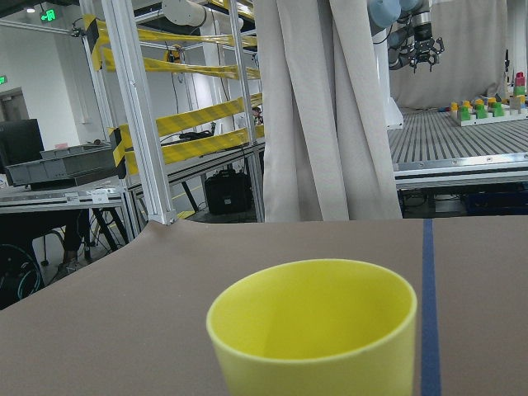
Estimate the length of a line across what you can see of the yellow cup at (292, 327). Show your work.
Physical size ≈ 7.2 cm
Edges: (207, 327), (414, 327)
Apparent size = 414 - 207 = 207 px
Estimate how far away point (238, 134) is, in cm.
234.7
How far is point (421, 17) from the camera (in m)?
1.654
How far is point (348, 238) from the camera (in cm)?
45.8
